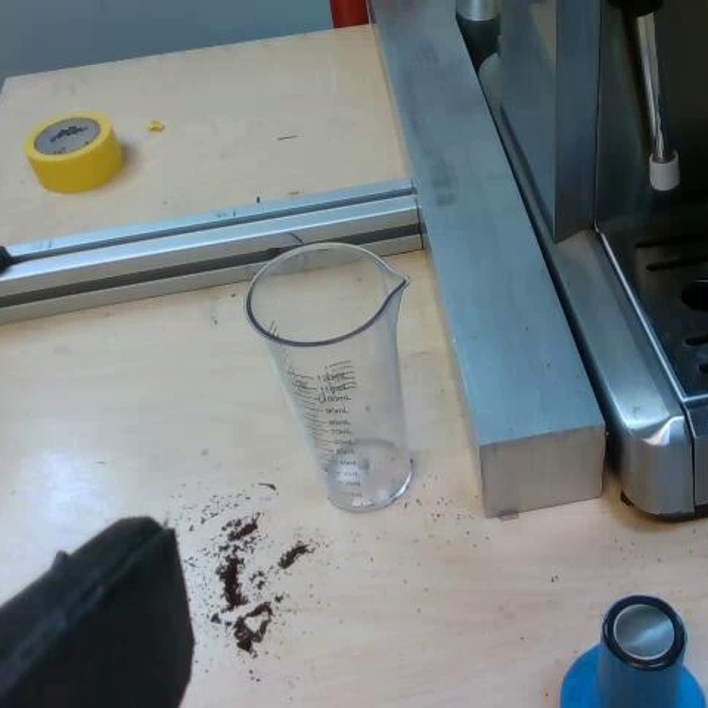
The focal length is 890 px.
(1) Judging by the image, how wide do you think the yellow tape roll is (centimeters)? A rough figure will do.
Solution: 6 cm
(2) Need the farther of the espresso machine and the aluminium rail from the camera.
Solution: the aluminium rail
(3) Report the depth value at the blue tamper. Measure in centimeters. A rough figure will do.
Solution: 26 cm
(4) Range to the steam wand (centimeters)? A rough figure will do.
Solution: 37 cm
